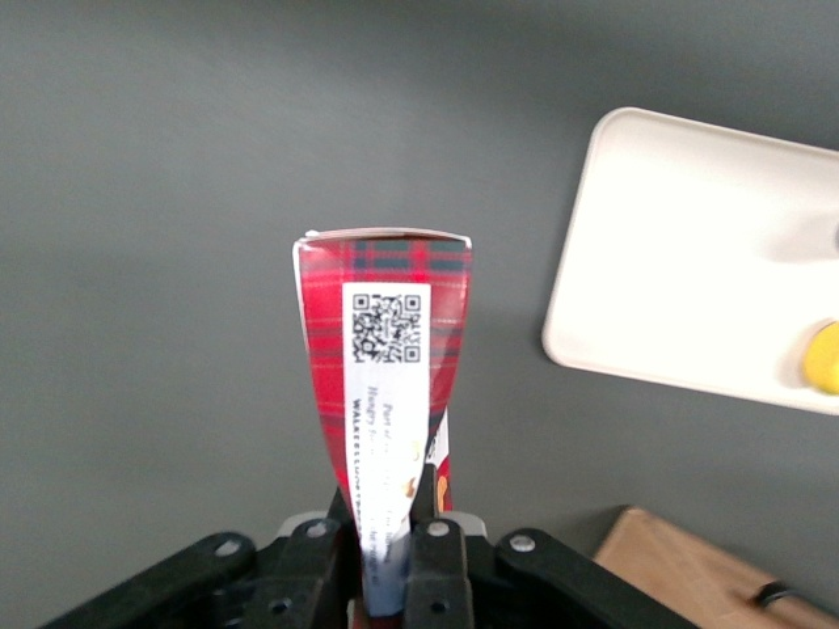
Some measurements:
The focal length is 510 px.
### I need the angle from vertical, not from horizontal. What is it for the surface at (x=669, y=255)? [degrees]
Around 90°

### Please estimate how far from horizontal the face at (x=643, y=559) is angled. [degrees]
Around 84°

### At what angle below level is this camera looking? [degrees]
Around 78°

